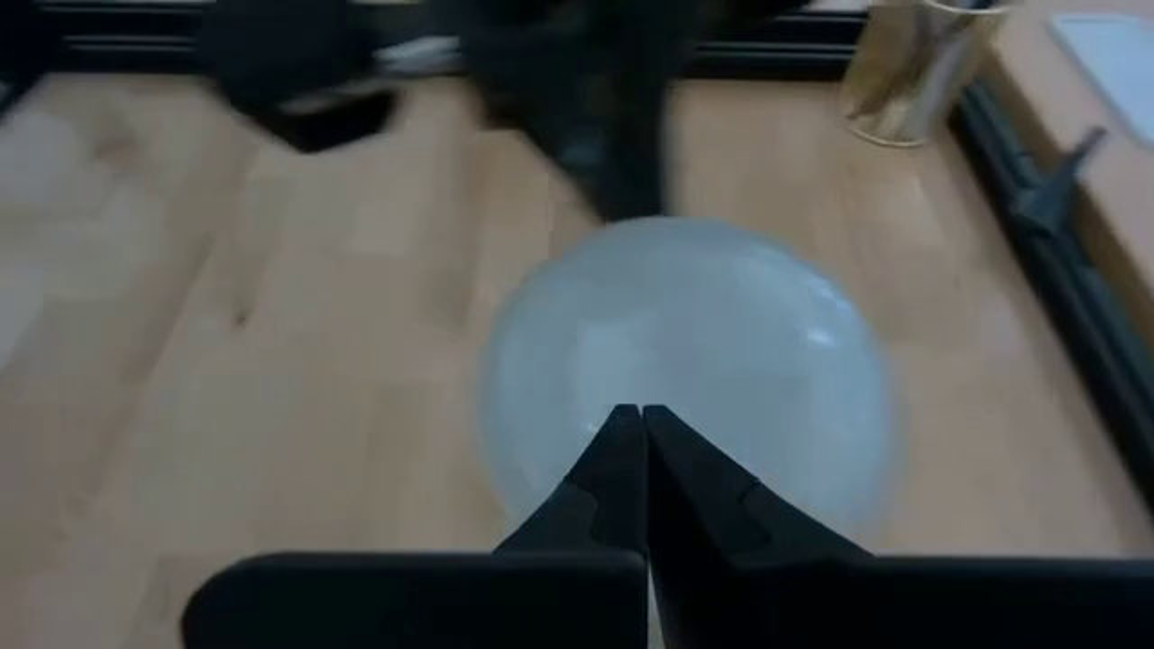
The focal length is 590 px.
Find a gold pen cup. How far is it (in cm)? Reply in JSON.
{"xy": [924, 45], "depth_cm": 38.5}
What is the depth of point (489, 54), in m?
0.141
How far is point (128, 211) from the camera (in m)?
0.368
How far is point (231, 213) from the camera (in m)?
0.368
